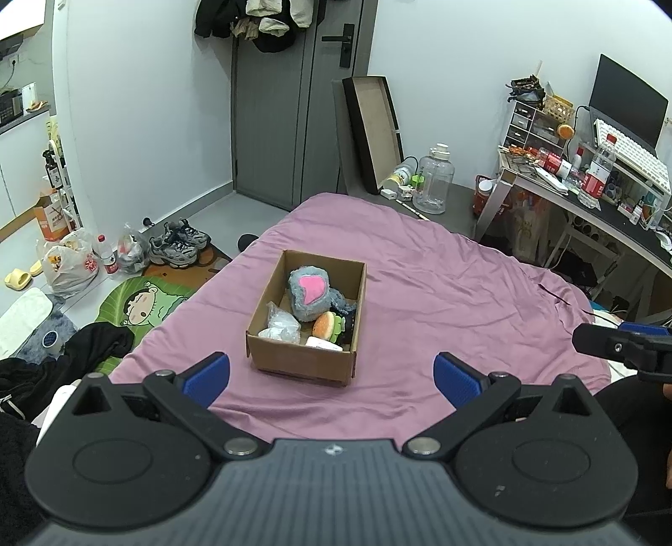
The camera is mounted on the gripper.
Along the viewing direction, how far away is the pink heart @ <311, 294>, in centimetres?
49.4 cm
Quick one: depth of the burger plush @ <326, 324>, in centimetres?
48.1 cm
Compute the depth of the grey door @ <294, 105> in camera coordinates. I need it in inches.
51.9 in
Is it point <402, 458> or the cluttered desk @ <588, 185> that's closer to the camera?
point <402, 458>
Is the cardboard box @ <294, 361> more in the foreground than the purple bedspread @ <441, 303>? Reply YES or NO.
YES
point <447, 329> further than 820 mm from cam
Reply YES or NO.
NO
